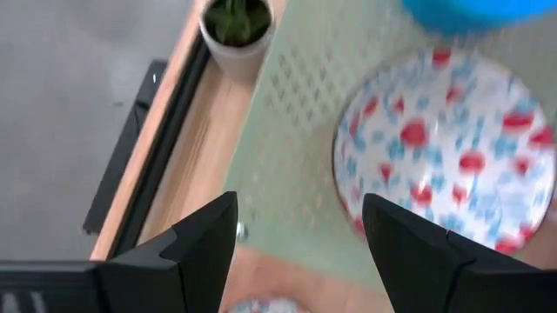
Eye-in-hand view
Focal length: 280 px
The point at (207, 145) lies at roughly 337mm from the camera.
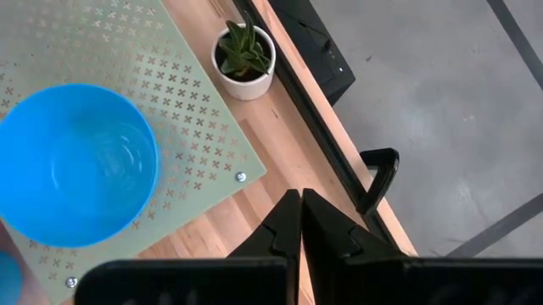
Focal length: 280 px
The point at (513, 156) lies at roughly 1281mm from the camera.
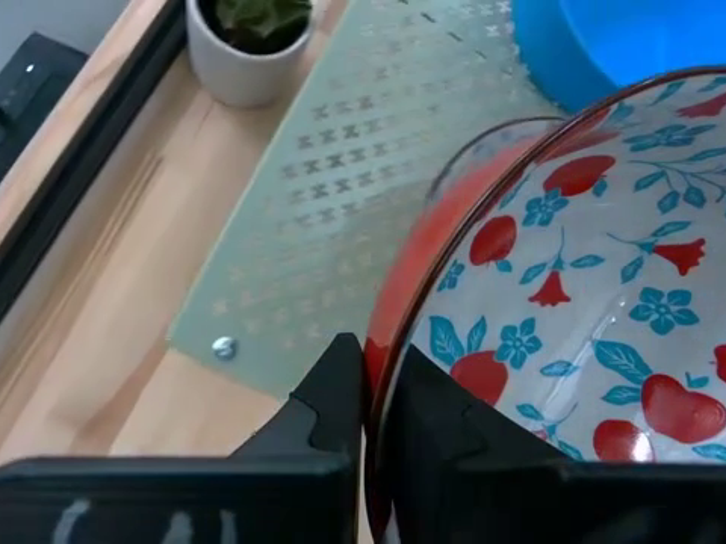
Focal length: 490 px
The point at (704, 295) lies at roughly 140mm from the camera.
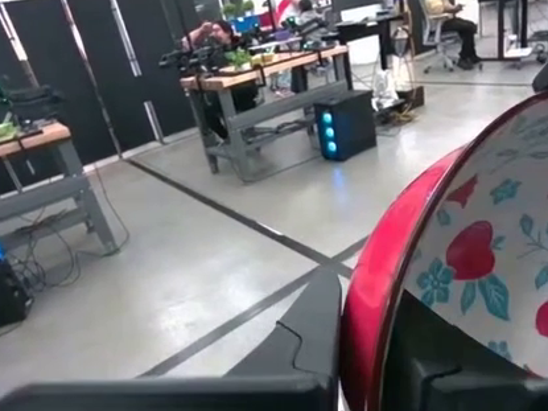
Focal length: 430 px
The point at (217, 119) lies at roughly 3527mm from the camera.
